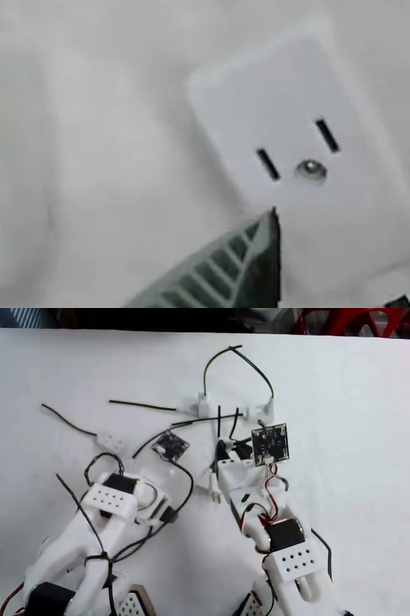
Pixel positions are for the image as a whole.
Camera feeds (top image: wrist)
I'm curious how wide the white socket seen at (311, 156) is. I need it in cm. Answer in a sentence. The breadth of the white socket seen at (311, 156) is about 3.0 centimetres.
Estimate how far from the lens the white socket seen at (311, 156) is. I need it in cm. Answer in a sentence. From the lens, the white socket seen at (311, 156) is about 12.6 centimetres away.
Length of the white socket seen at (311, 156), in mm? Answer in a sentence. The overall length of the white socket seen at (311, 156) works out to 50 millimetres.
